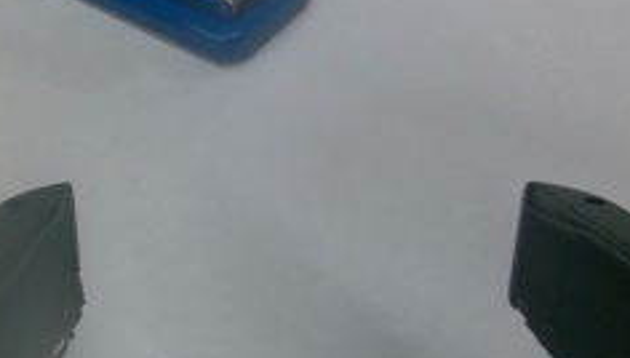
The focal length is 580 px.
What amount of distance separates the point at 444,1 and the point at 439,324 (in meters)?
0.122

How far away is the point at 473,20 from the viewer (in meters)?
0.209

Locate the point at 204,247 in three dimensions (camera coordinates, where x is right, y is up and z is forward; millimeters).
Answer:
(-32, -19, 162)

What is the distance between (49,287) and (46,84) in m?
0.146

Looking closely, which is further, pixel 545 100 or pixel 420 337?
pixel 545 100

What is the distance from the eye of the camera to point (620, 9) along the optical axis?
0.207 m

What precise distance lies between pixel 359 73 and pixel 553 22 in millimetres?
68

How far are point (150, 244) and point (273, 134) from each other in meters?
0.052

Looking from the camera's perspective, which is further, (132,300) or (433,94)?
(433,94)

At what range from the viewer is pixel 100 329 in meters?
0.148

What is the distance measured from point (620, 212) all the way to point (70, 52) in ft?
0.628

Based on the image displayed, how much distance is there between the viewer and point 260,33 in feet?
0.665

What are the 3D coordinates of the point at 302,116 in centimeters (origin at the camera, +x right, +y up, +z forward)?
(-0.4, 2.0, 18.7)

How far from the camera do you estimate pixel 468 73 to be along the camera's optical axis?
194mm

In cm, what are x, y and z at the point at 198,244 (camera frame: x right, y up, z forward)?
(-3.3, -1.9, 16.2)

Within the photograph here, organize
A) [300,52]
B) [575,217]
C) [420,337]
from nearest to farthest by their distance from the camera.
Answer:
1. [575,217]
2. [420,337]
3. [300,52]

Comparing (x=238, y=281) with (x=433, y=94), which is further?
(x=433, y=94)

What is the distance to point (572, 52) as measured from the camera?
0.647ft

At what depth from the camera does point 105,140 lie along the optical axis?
0.186m

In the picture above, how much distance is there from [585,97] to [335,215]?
0.282 ft

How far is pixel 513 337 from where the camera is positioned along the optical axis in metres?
0.145

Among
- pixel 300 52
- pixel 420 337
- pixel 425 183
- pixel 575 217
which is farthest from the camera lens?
pixel 300 52

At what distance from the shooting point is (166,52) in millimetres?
208
